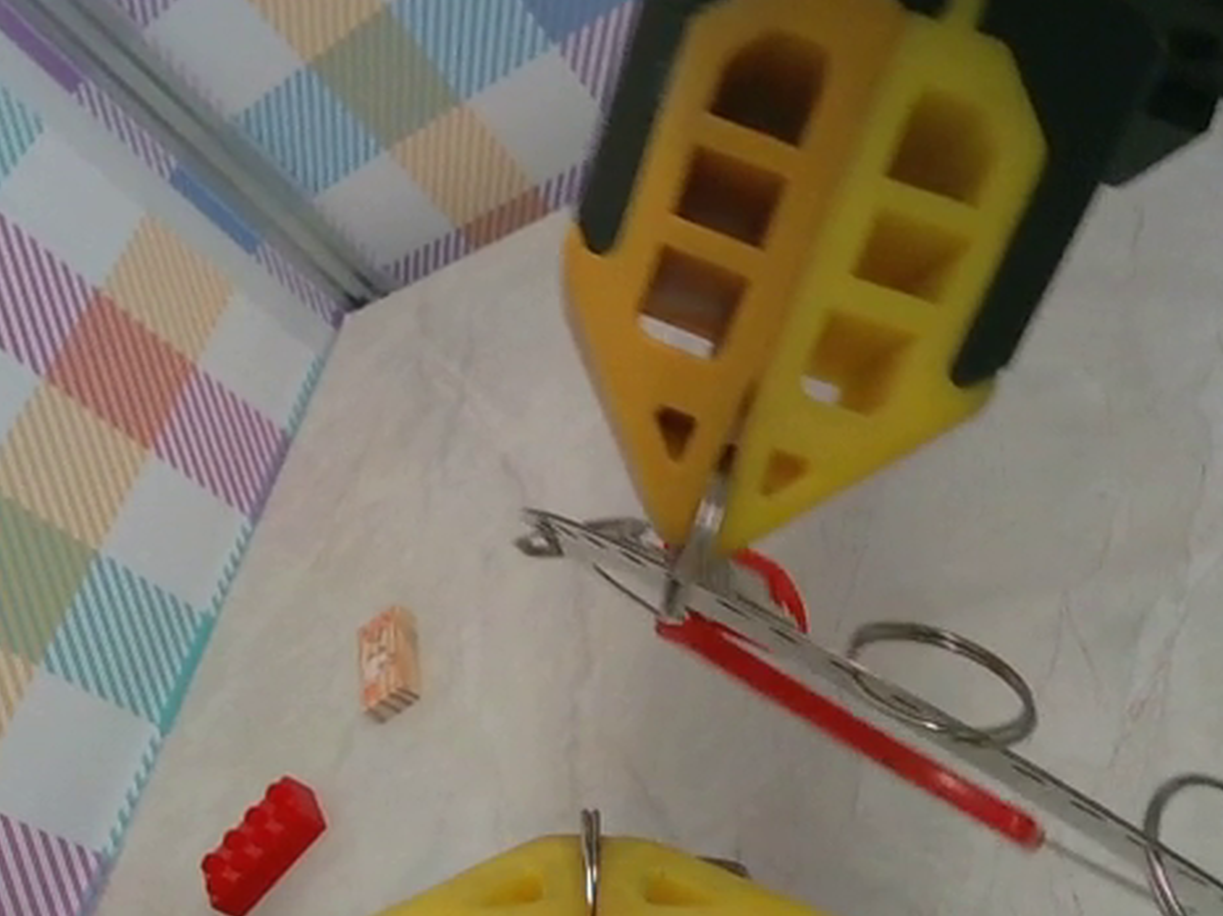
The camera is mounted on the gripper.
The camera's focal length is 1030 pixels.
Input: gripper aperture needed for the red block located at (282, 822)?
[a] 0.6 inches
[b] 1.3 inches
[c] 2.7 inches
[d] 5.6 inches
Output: b
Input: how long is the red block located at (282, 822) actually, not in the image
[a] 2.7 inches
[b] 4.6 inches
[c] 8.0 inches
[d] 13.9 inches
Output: a
